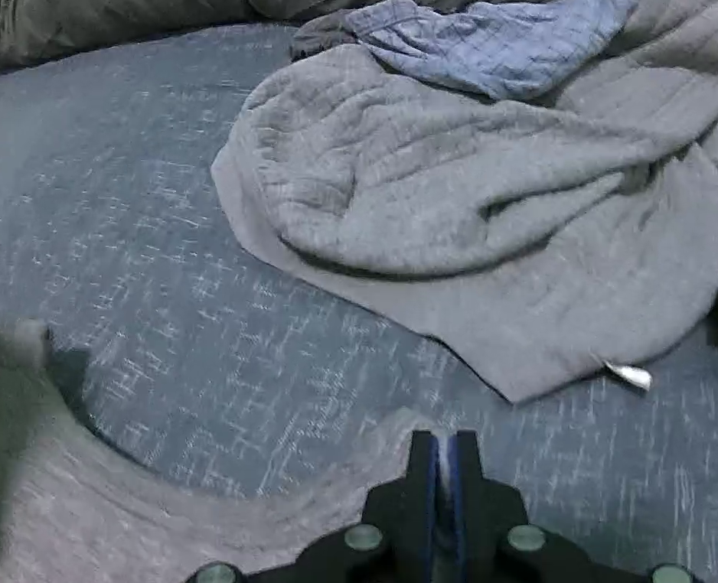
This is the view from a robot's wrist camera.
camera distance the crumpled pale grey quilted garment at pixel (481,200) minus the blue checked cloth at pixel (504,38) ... -6.5 centimeters
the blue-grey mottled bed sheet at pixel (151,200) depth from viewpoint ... 40.5 centimeters
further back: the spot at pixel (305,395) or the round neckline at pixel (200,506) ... The spot at pixel (305,395)
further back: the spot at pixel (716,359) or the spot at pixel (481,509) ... The spot at pixel (716,359)
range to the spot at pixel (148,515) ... 19.1 centimeters
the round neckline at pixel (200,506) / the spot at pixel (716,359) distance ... 29.5 centimeters
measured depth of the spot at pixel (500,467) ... 20.0 centimeters
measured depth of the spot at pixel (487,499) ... 9.0 centimeters
